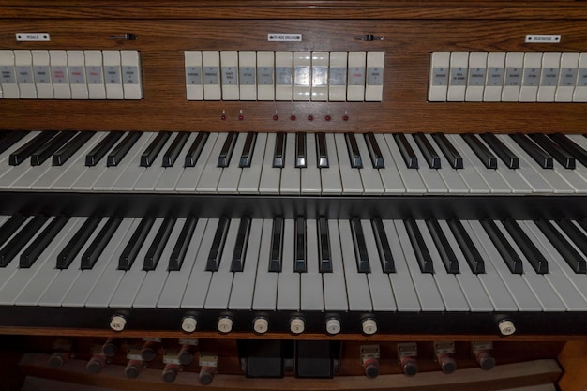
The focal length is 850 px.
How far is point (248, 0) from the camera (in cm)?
105.4
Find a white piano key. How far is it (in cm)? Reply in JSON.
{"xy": [337, 274], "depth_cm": 93.1}
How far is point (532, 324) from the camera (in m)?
0.89
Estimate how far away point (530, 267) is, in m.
0.94
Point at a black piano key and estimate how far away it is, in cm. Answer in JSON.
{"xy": [218, 246], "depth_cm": 96.2}
